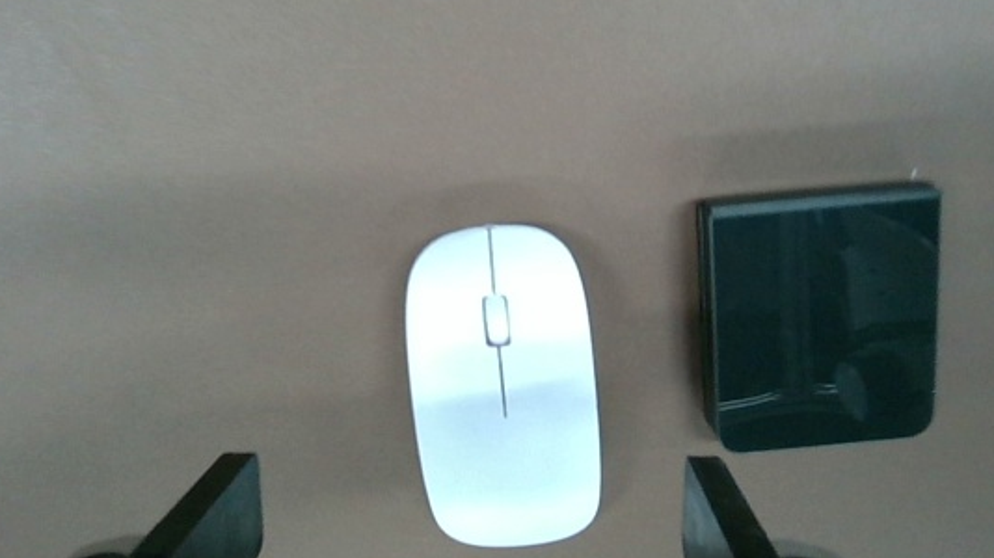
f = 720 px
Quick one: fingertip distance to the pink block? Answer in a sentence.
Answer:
I'd need a view that shows the pink block, and this one doesn't.
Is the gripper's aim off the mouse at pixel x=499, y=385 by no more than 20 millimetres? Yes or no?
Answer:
yes
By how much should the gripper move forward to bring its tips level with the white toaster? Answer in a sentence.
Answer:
I can't tell, because I don't see any white toaster.
